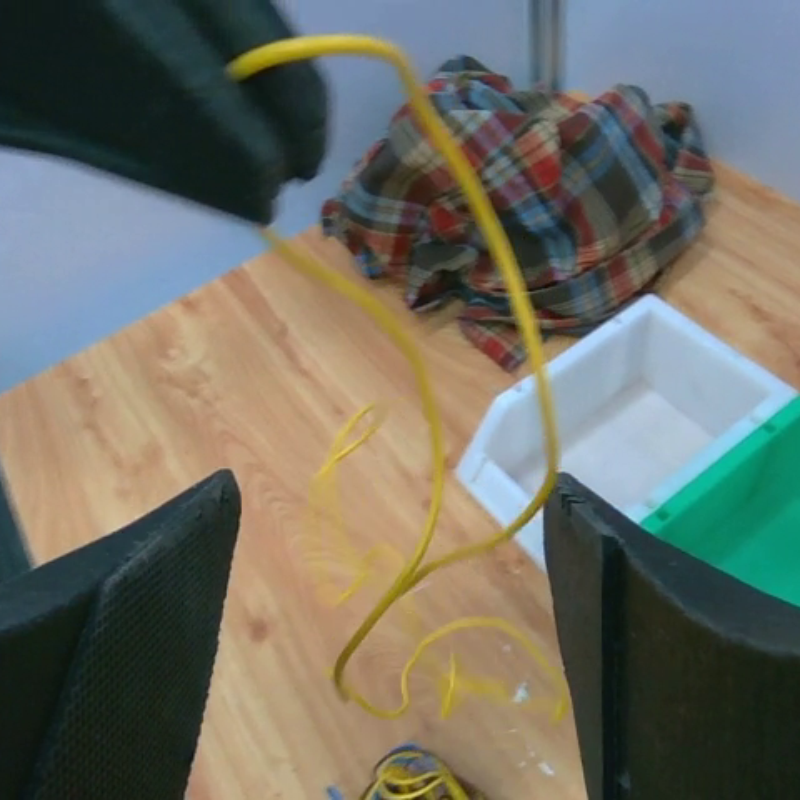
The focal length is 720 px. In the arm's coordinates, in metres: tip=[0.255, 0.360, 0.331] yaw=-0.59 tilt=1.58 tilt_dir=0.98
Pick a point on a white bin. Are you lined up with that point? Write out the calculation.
White bin: at (665, 395)
Where the gripper would land if it went straight down: (392, 489)
Gap right in the picture ≈ 0.153 m
Gap up in the picture ≈ 0.265 m
Picture right, in the arm's axes = (cos(yaw), sin(yaw)) = (cos(-0.59), sin(-0.59)) = (0.831, -0.556)
Picture up, in the arm's axes = (-sin(yaw), cos(yaw)) = (0.556, 0.831)
Move = gap right × picture right + gap up × picture up = 0.153 × (0.831, -0.556) + 0.265 × (0.556, 0.831) = (0.274, 0.135) m
Target = tip + move = (0.255, 0.360) + (0.274, 0.135) = (0.529, 0.495) m
Distance to move = √(0.274² + 0.135²) = 0.305 m
Lined up (within 0.02 m)? 0.305 ≥ 0.02, so no
